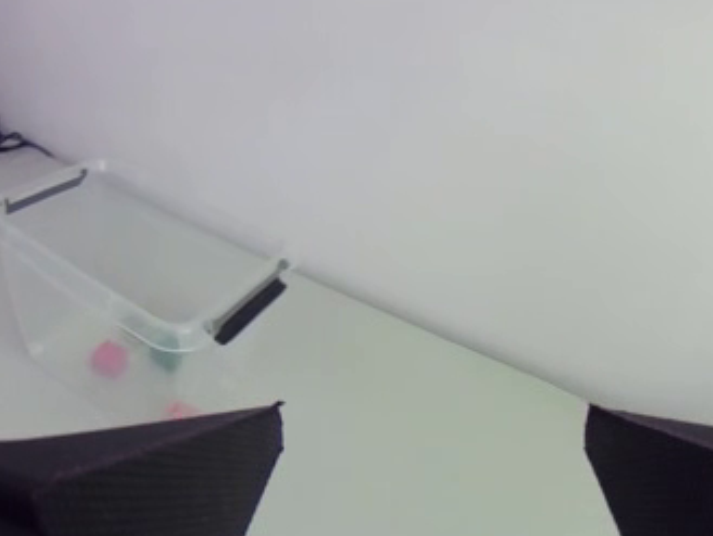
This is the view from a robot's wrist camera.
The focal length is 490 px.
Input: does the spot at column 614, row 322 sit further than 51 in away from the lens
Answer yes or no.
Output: no
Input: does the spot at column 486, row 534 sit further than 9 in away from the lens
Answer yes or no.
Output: yes
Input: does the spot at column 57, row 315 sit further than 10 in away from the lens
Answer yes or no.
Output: yes
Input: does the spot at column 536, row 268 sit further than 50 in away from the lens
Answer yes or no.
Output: no
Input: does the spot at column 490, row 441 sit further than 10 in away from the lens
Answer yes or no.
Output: yes
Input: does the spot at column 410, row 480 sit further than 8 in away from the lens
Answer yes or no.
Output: yes
